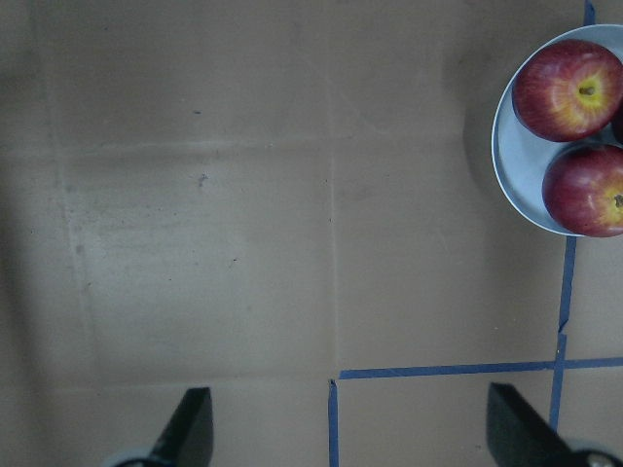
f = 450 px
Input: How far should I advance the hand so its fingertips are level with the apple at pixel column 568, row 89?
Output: Approx. 19.1 centimeters.
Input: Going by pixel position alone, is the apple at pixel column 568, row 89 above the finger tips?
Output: Yes.
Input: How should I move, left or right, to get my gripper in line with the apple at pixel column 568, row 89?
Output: Right.
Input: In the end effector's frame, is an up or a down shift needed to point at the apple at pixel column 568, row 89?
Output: Up.
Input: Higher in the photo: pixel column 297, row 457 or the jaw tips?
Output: The jaw tips.
